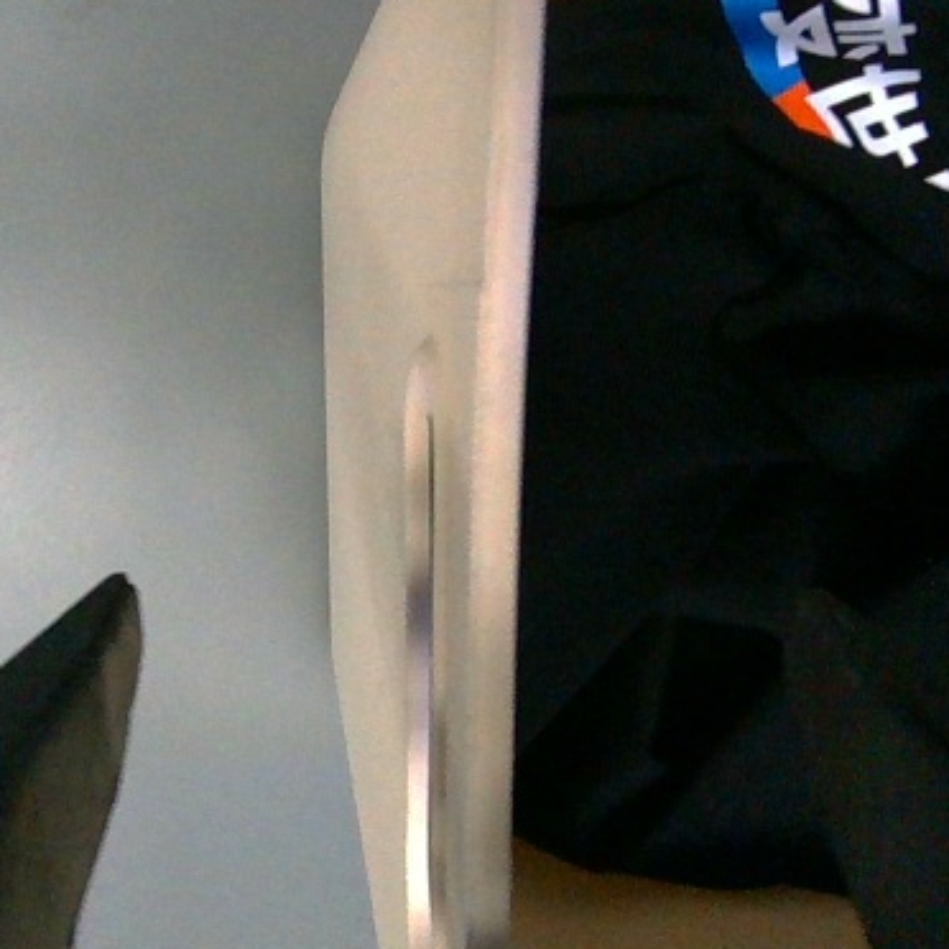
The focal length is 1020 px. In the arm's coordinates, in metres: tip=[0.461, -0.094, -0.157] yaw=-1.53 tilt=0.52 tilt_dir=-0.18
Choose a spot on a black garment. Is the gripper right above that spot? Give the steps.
Black garment: pixel (830, 368)
Where the gripper would land: (302, 480)
Offset right in the image ≈ 0.131 m
Offset up in the image ≈ 0.034 m
Image right, in the arm's axes = (cos(yaw), sin(yaw)) = (cos(-1.53), sin(-1.53)) = (0.041, -0.999)
Image up, in the arm's axes = (-sin(yaw), cos(yaw)) = (0.999, 0.041)
Move = offset right · image right + offset up · image up = 0.131 · (0.041, -0.999) + 0.034 · (0.999, 0.041) = (0.039, -0.129) m
New position = tip + move = (0.461, -0.094) + (0.039, -0.129) = (0.500, -0.223) m
Distance to move = √(0.039² + (-0.129)²) = 0.135 m
Lined up (within 0.02 m)? 0.135 ≥ 0.02, so no
